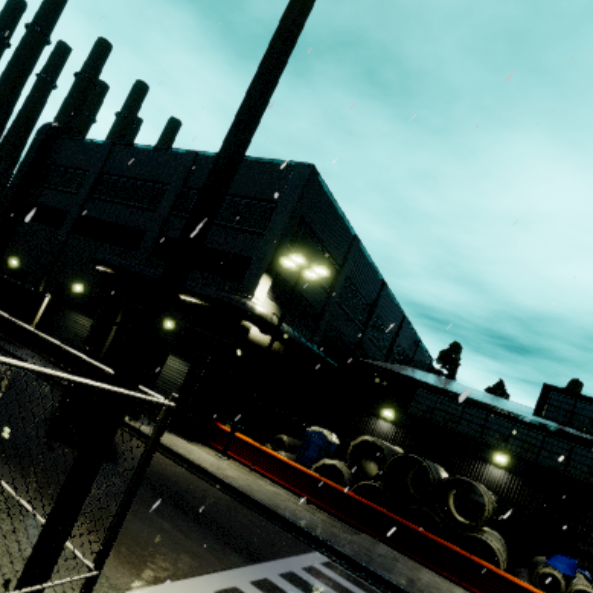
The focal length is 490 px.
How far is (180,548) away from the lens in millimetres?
9673

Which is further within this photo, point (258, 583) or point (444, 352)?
point (444, 352)

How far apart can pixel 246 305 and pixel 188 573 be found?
14.8 metres

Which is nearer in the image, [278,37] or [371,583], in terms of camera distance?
[278,37]

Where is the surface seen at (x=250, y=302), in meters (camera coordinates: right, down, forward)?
(-2.31, 0.33, 22.94)

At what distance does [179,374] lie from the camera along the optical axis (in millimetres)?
24678

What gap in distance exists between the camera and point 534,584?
63.3ft

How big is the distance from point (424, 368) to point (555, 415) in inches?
1163

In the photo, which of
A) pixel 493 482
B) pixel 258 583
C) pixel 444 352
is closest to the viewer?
pixel 258 583

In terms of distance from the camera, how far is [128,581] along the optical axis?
734 cm

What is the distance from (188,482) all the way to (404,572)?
7410mm

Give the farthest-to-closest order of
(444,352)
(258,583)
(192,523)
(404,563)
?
1. (444,352)
2. (404,563)
3. (192,523)
4. (258,583)

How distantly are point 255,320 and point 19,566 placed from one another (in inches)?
673

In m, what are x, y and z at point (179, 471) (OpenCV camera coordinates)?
(-4.09, 6.02, 16.04)

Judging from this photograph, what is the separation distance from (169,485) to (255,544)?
10.7 ft

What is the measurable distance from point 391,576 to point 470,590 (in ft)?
15.4

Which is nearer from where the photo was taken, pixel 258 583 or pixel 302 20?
pixel 302 20

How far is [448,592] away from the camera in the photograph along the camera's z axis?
15743 mm

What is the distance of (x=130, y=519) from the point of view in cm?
990

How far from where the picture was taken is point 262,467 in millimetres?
21465

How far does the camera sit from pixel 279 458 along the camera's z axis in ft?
69.8

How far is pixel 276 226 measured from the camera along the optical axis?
25.0 m

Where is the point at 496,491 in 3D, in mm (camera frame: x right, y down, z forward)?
(9892, 9976, 25850)
